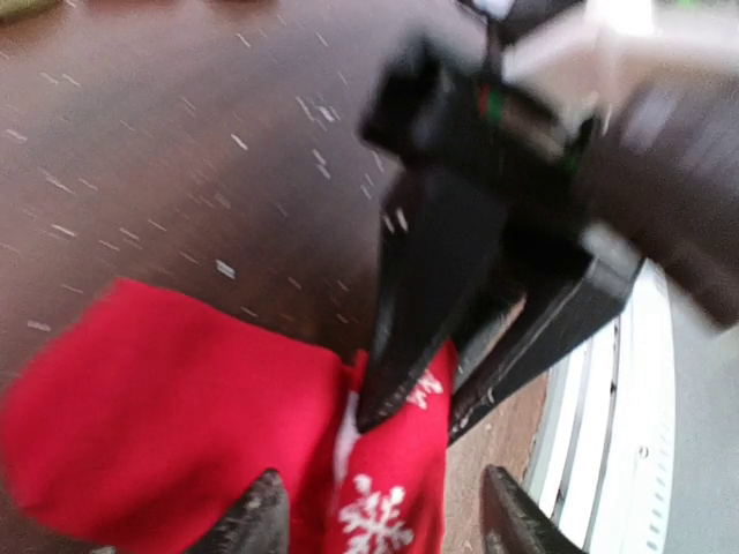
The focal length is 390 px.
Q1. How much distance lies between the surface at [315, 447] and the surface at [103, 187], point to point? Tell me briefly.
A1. Just about 13.2 cm.

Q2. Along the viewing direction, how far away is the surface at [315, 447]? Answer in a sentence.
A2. It's roughly 10.6 cm from the lens.

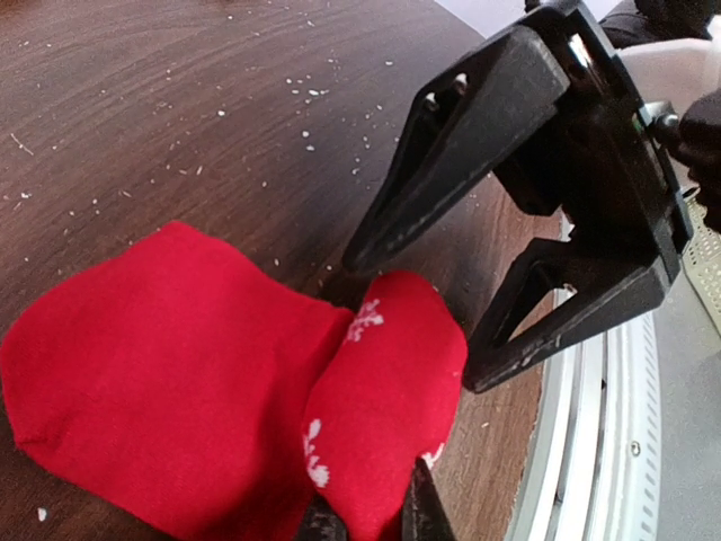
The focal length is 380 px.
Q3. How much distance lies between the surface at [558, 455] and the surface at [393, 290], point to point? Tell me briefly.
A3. Just about 12.2 cm.

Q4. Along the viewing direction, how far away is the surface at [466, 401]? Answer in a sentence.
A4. It's roughly 14.0 cm from the lens.

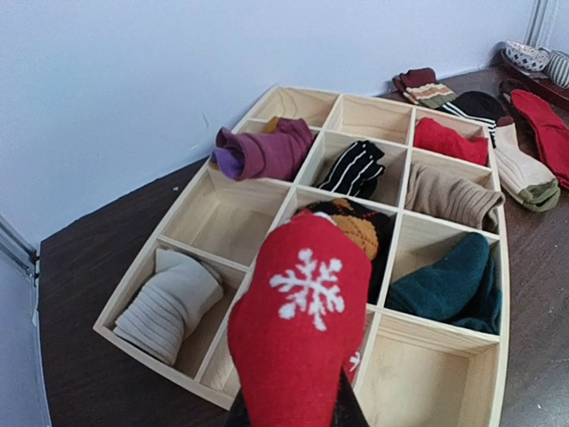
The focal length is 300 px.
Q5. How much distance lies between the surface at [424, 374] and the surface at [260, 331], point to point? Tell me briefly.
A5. Just about 17.2 cm.

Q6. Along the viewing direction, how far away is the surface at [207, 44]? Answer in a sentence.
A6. It's roughly 27.5 cm from the lens.

